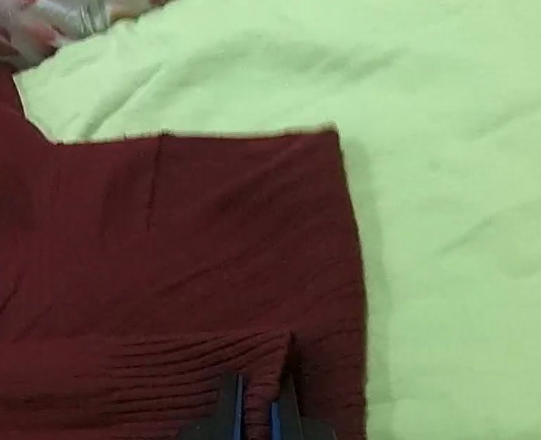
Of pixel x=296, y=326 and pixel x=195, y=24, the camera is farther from pixel x=195, y=24.
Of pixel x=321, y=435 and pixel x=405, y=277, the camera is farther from pixel x=405, y=277.
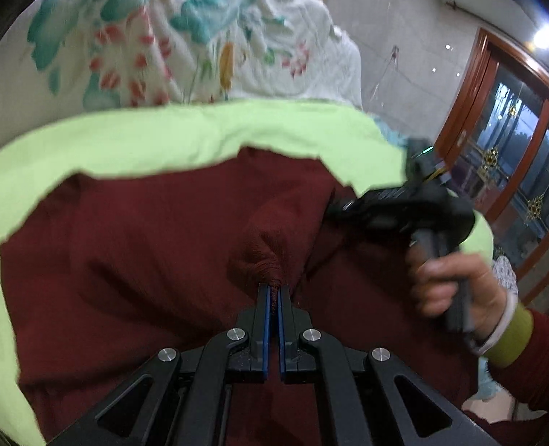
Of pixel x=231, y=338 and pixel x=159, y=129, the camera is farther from pixel x=159, y=129.
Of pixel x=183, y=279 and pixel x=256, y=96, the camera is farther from pixel x=256, y=96.
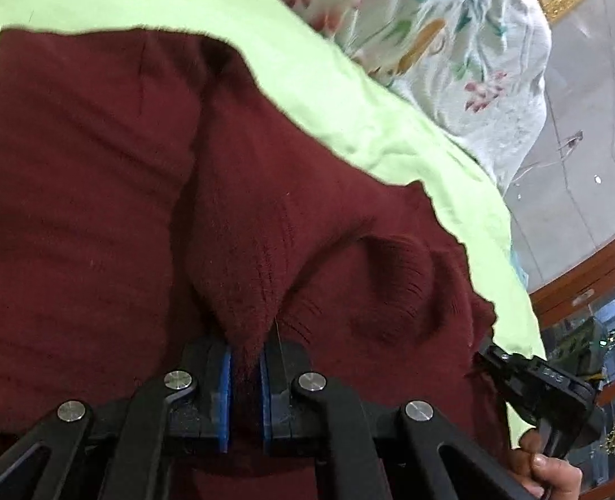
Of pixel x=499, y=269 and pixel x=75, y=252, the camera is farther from pixel x=499, y=269.
